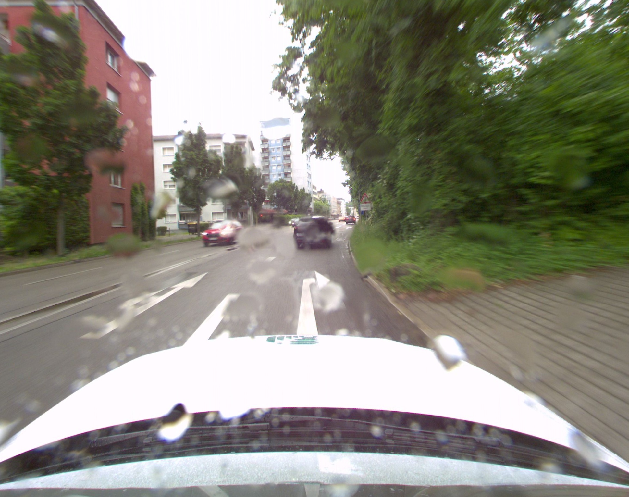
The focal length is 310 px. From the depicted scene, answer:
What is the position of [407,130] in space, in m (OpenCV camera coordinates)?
(2.14, -2.75, 7.36)

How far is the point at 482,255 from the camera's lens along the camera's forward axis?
6.37m

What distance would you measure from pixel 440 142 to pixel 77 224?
1887cm

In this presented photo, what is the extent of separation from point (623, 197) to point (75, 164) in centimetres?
1905

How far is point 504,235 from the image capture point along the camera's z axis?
6.44 meters

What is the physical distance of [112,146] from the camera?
48.4 ft

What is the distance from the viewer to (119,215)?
21640 mm

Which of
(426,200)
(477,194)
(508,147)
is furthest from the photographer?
(426,200)

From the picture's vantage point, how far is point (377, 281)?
7.14 m

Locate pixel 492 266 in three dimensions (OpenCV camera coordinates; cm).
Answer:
(311, 29, 595)

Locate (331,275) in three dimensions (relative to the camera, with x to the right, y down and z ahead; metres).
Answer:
(0.40, 0.65, 8.33)

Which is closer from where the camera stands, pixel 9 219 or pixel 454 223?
pixel 454 223

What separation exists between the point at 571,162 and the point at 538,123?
99cm

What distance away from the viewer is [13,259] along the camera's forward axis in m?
13.6

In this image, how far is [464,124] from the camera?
698cm

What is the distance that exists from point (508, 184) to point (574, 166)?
130cm

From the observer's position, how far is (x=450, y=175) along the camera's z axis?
723cm

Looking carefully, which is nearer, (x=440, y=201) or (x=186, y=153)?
(x=440, y=201)

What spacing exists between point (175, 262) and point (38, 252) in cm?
971

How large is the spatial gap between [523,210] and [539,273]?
5.05 feet

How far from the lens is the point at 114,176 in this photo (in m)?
21.4

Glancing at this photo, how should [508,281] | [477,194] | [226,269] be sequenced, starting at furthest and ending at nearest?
[226,269], [477,194], [508,281]

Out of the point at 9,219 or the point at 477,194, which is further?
the point at 9,219
